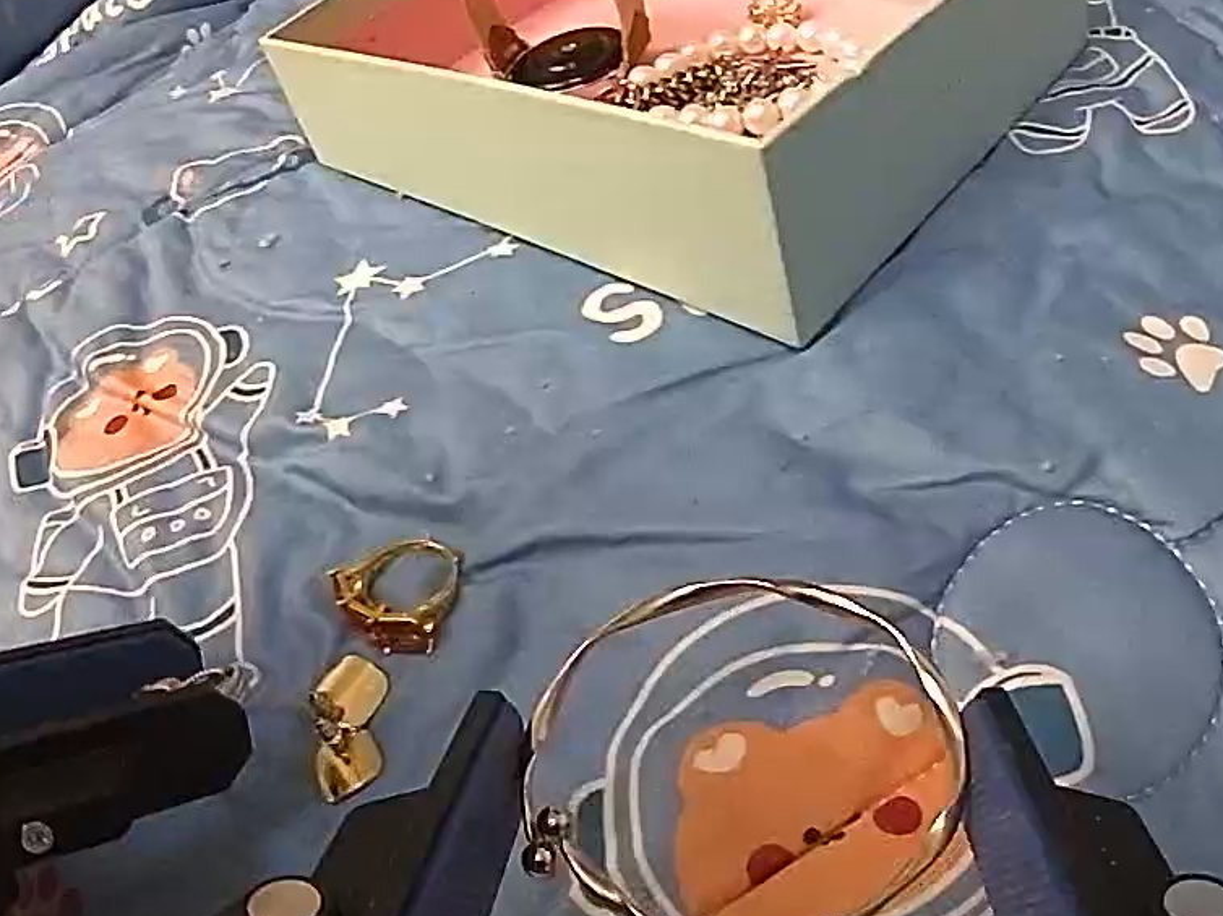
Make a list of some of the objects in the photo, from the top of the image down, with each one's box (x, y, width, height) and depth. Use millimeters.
1. pearl bracelet: [610, 19, 255, 119]; 265 mm
2. gold ring: [328, 537, 134, 118]; 171 mm
3. gold earring: [307, 655, 82, 148]; 164 mm

